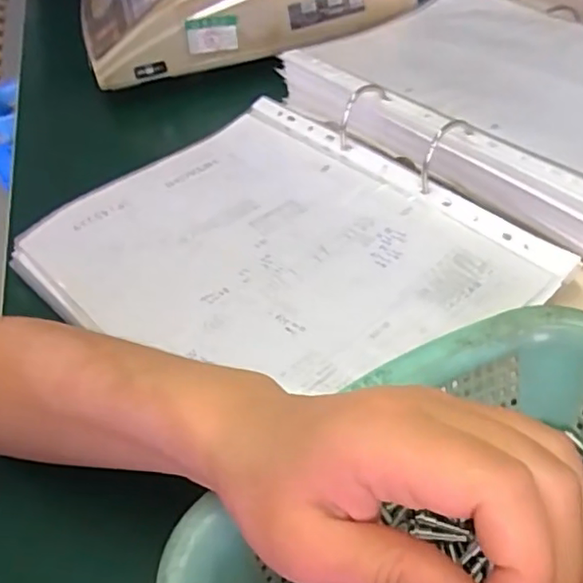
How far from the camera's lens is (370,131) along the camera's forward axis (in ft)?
1.572

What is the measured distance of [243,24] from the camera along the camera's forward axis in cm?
58.4

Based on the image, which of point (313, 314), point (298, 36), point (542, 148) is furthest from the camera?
point (298, 36)

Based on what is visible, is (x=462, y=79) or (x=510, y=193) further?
(x=462, y=79)

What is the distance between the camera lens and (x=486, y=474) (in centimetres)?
13.9

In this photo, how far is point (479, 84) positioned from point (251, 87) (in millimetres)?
243

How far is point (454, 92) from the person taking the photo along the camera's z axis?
0.468m

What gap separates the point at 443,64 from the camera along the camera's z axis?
52.0cm

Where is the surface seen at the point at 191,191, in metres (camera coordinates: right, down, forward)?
(-0.072, -0.073, 0.466)

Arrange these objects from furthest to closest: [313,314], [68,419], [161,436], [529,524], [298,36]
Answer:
[298,36], [313,314], [68,419], [161,436], [529,524]

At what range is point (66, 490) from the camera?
1.006 ft

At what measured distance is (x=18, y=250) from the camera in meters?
0.443

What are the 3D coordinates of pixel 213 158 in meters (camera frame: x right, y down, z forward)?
(-0.059, -0.102, 0.489)

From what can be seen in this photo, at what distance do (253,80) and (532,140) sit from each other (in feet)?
1.021

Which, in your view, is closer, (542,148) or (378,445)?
(378,445)

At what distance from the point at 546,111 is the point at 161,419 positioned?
36.8 centimetres

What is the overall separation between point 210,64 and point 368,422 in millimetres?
518

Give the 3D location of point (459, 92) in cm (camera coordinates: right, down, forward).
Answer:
(13.1, -15.2, 47.0)

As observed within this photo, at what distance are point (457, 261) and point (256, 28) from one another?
1.105 ft

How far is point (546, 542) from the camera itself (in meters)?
0.136

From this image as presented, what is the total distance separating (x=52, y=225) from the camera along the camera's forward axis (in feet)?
1.472

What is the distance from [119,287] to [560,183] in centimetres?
28.5

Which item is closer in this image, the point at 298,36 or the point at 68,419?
the point at 68,419
